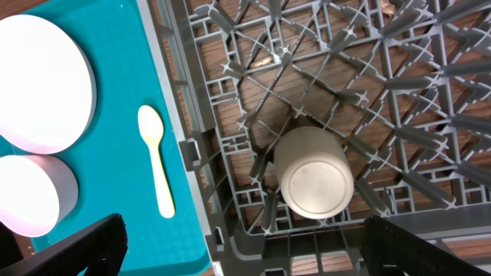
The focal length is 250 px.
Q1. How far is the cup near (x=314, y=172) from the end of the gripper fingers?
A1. 113 mm

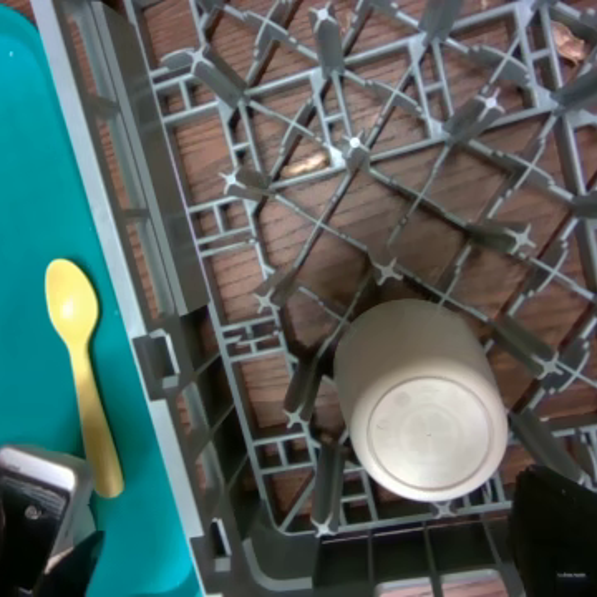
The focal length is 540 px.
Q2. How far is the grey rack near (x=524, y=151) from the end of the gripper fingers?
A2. 254 mm

